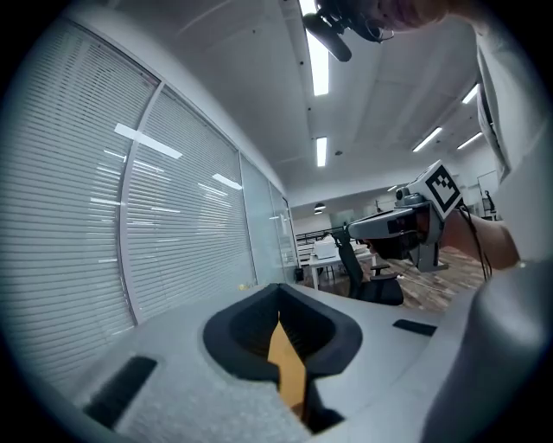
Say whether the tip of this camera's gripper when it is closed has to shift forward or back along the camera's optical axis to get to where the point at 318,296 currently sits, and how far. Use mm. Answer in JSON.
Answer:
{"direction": "back", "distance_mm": 28}

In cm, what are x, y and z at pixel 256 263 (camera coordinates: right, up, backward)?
(-21.4, -46.9, -140.2)

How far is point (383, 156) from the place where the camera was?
11.219 ft

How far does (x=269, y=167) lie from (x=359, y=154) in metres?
3.209

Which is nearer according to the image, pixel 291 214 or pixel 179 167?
pixel 179 167

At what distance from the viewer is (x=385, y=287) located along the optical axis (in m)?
0.970

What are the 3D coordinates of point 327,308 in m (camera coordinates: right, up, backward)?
(0.031, -0.051, -0.065)

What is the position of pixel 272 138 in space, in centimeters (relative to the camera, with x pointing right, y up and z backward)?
(-6.7, 196.9, -281.2)

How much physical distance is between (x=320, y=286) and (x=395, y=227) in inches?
113.77

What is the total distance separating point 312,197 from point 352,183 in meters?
1.442

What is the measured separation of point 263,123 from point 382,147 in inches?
160.14

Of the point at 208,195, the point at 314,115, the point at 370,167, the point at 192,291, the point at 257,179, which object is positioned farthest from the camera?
the point at 370,167

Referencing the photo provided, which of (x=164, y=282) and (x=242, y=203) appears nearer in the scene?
(x=164, y=282)

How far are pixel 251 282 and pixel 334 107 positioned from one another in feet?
11.624

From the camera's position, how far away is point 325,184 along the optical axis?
4172 millimetres

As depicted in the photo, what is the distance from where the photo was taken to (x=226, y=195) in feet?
3.759

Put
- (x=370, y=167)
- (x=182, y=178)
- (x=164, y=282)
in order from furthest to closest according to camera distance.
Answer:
1. (x=370, y=167)
2. (x=182, y=178)
3. (x=164, y=282)

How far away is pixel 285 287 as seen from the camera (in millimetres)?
99

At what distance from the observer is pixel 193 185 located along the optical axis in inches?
30.51

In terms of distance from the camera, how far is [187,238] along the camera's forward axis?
678mm

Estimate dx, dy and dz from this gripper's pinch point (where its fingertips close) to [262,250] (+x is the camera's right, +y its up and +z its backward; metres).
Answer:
(-0.176, -0.318, -1.519)

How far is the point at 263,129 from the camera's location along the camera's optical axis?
2487 millimetres

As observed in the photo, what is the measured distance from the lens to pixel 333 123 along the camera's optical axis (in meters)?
2.583

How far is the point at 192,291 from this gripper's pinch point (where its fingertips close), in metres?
0.779

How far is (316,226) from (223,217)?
4.529 meters

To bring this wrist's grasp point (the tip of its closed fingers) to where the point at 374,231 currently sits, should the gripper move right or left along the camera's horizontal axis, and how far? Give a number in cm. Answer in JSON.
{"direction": "right", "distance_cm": 14.1}

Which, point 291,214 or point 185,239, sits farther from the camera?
point 291,214
